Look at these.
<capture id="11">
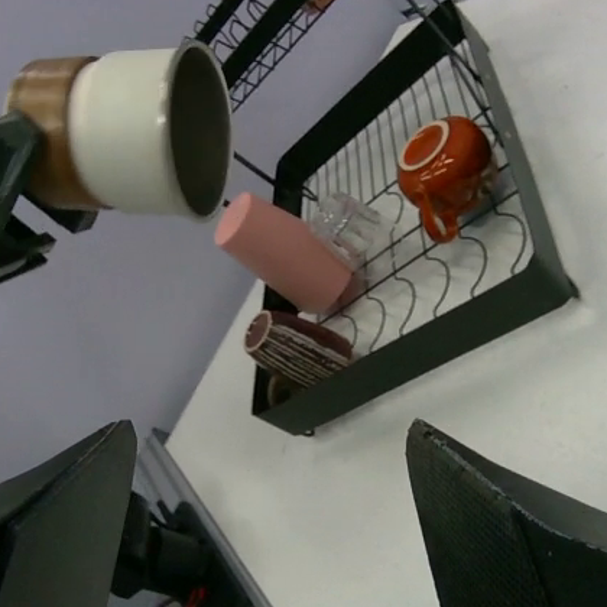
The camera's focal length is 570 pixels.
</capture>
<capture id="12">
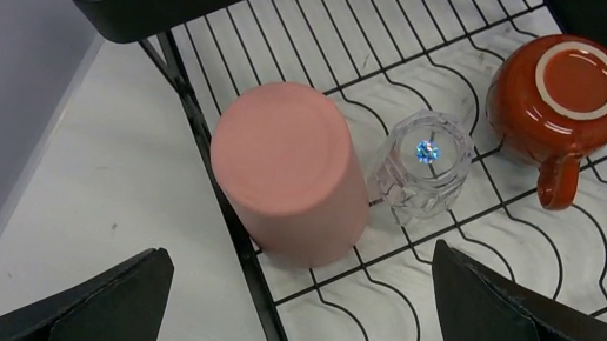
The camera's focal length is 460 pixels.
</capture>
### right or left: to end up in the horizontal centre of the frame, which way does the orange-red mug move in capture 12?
left

